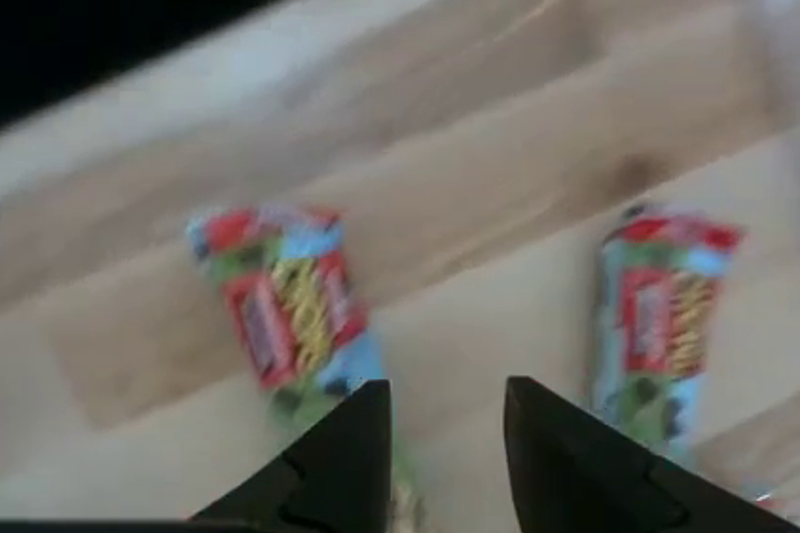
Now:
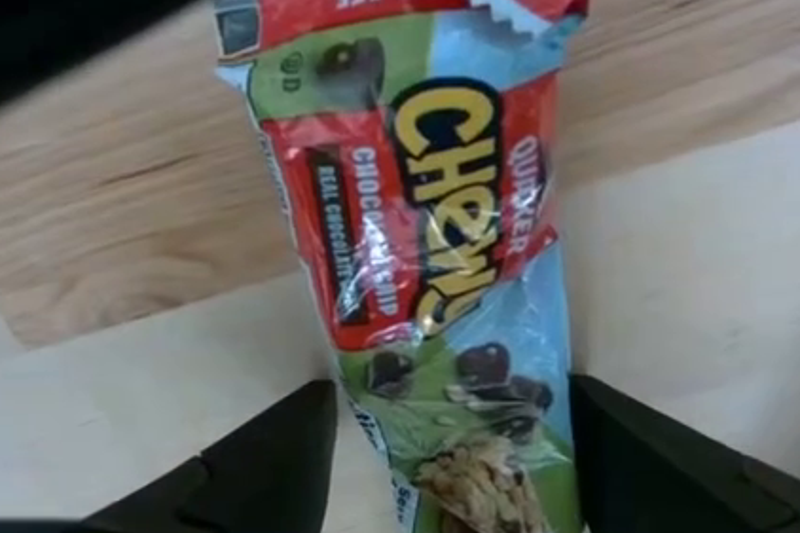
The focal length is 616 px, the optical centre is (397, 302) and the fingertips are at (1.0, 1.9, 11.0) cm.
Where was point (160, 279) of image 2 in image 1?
[176, 378]
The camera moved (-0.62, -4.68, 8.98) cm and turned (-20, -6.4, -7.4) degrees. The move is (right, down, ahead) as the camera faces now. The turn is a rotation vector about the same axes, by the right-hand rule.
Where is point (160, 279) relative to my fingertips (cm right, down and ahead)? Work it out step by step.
In image 1: (176, 378)
Lens distortion: small
With the camera's turn undone = (176, 378) rotated by (20, 6.4, 7.4) degrees = (253, 137)
Parallax in y = 137 - 279 = -142 px
Pixels from centre = 137 - 302 = -165 px
Depth = (focal length · move down - pixels from centre · move ahead) / parallax = (616 · (-4.68) - (-165) · 8.98) / (-142) = (-2882.88 - (-1481.7)) / (-142) = -1401.18 / (-142) = 9.9 cm
Right of the camera = (x - centre x) · depth / focal length = (160 - 397) · 9.9 / 616 = -3.8 cm
Down from the camera = (y - centre y) · depth / focal length = (279 - 302) · 9.9 / 616 = -0.4 cm
Offset = (right, down, depth) - fingertips = (-3.8, -0.4, 9.9) - (1.0, 1.9, 11.0) = (-4.8, -2.3, -1.1) cm
If I closed now, would that point be between the fingertips? no
